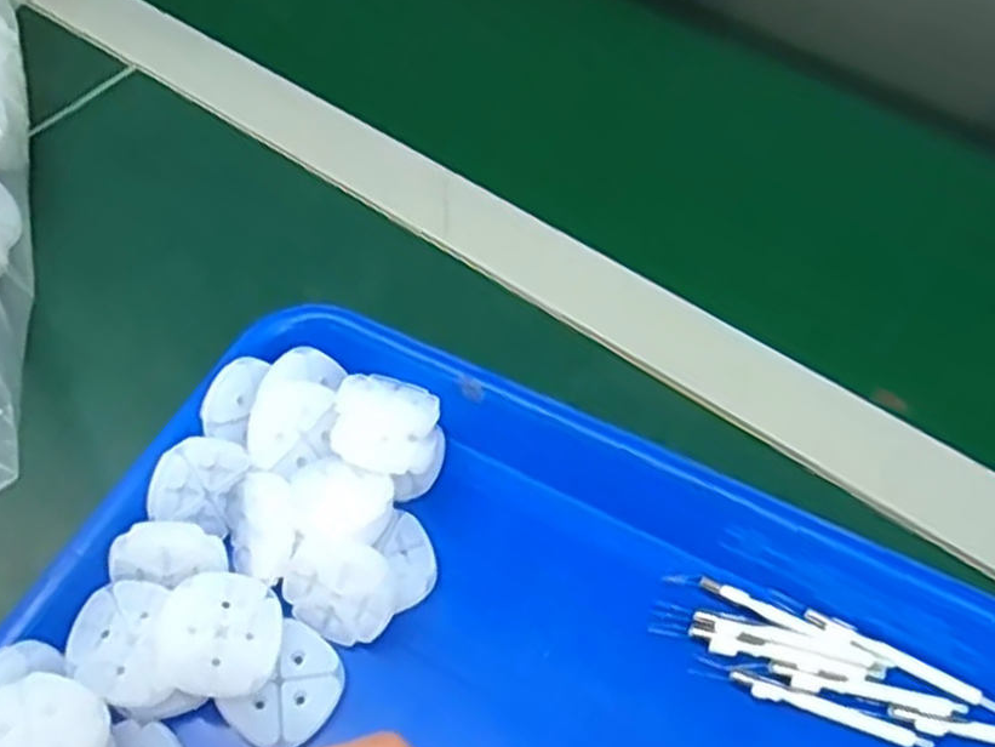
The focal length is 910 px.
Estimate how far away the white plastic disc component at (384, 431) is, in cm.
31.0
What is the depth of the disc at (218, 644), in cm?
27.0
